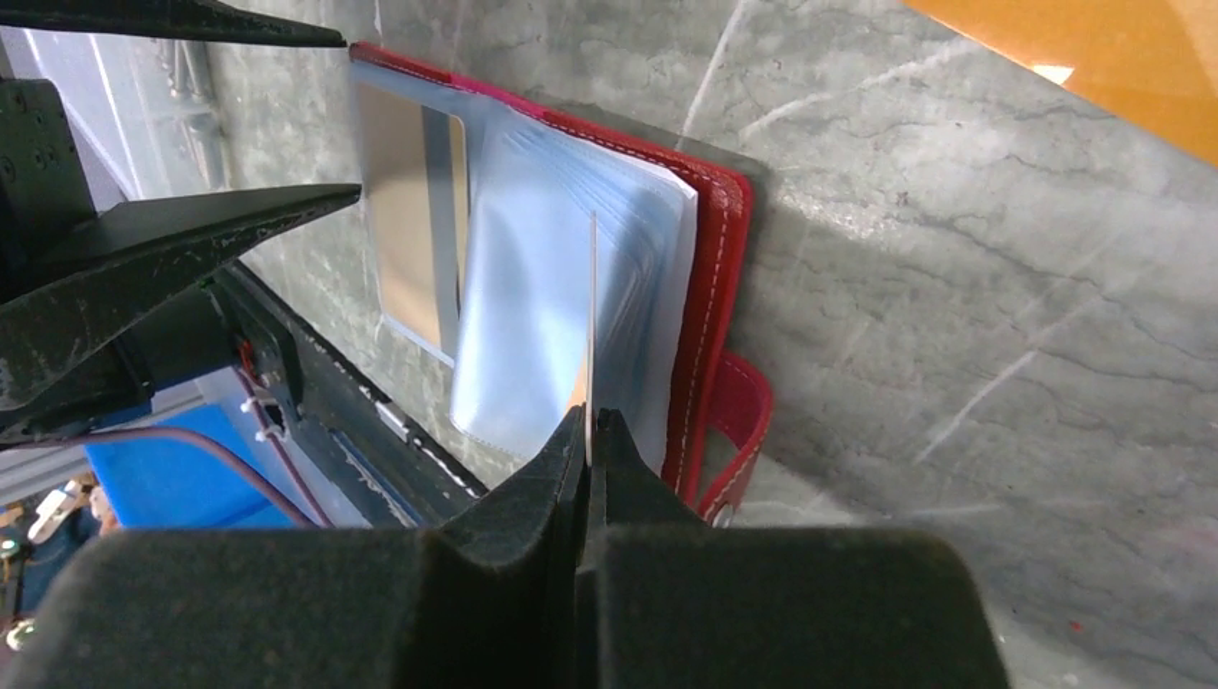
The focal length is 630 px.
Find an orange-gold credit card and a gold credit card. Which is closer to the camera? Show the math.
Orange-gold credit card: pixel (1126, 50), depth ≈ 7.8 cm
Gold credit card: pixel (417, 171), depth ≈ 19.1 cm
Comparison: 7.8 < 19.1
Answer: orange-gold credit card
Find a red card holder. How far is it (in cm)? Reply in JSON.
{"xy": [721, 388], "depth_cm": 14.3}
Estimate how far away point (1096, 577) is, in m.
0.104
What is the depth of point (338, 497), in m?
0.432
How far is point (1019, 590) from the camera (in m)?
0.114
